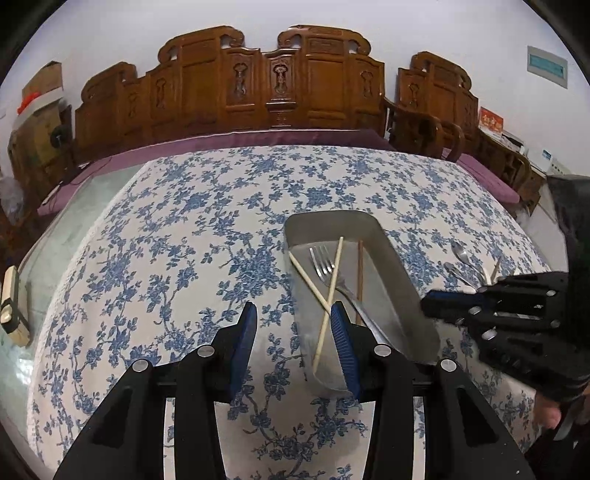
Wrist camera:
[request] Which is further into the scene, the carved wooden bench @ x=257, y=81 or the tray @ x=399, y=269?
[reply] the carved wooden bench
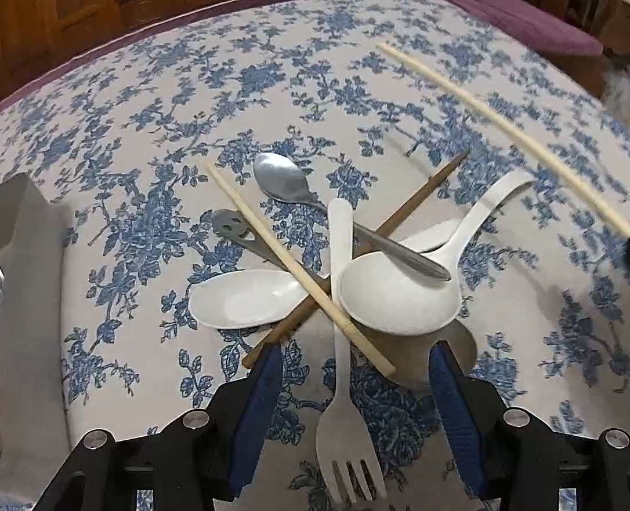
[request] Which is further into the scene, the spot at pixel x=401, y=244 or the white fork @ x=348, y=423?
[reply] the spot at pixel x=401, y=244
